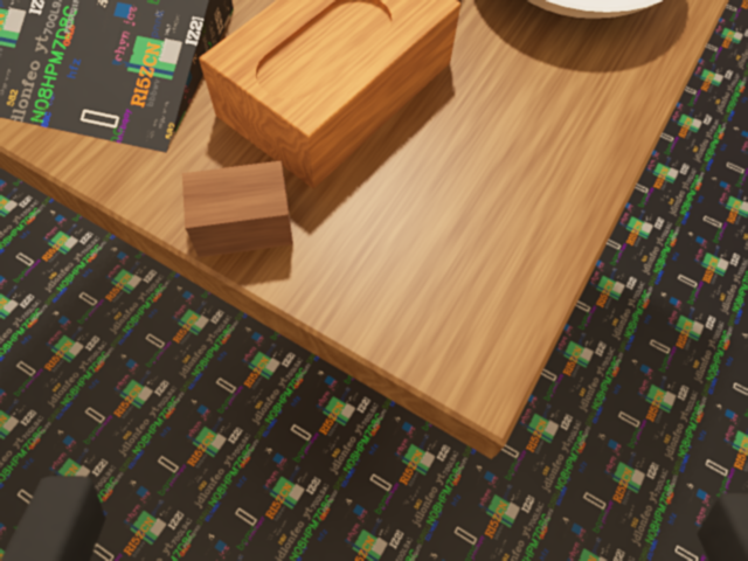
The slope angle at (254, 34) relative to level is 0°.
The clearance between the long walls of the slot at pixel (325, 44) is 32 mm.
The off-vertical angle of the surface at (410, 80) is 0°.
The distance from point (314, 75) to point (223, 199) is 72 mm.
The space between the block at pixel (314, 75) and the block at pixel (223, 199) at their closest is 11 mm.
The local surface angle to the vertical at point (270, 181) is 90°.
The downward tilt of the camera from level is 64°.
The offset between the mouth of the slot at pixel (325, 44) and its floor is 3 mm.
